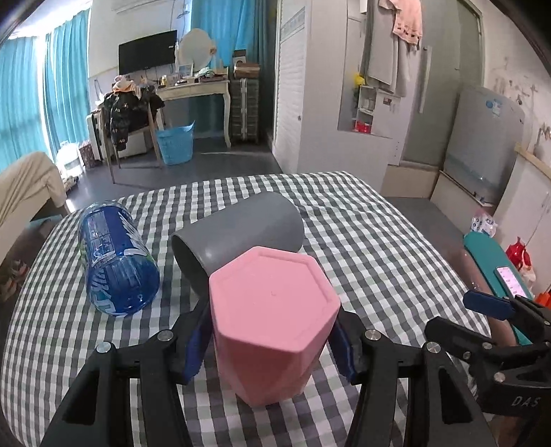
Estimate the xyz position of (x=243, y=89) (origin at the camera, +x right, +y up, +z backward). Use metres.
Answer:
(-0.288, 1.283, -1.792)

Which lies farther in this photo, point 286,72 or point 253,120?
point 253,120

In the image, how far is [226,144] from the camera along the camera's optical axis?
2171 millimetres

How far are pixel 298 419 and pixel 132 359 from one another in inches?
4.48

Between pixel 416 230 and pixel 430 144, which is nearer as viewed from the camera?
pixel 416 230

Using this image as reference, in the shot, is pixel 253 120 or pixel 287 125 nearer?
pixel 287 125

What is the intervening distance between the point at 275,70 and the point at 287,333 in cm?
202.6

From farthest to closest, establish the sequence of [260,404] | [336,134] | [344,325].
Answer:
[336,134] → [260,404] → [344,325]

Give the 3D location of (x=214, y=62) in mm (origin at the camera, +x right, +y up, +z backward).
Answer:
(-621, 1746, -1812)

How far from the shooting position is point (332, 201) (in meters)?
0.317

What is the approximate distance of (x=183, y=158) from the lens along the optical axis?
1.768 metres

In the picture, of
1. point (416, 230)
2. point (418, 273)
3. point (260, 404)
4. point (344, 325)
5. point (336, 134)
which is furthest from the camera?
point (336, 134)

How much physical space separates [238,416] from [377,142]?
1353mm

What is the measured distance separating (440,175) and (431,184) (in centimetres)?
10.8

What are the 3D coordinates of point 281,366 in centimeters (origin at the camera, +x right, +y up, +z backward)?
(0.2, -5.1, -6.7)

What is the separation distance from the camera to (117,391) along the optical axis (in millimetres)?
41

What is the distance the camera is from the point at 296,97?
107.3cm

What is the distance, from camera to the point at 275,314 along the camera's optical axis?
0.235 feet

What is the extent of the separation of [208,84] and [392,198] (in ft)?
6.143

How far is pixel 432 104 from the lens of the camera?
3.361 feet

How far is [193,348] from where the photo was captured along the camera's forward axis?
0.226ft

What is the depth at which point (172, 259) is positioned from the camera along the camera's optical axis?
212 mm

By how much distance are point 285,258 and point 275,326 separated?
1.33 inches
